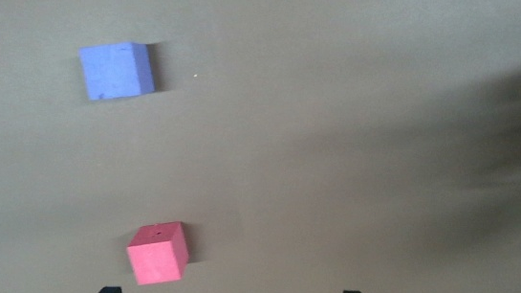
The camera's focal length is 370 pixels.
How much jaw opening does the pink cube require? Around 8.0 cm.
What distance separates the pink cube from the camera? Around 48.7 cm.
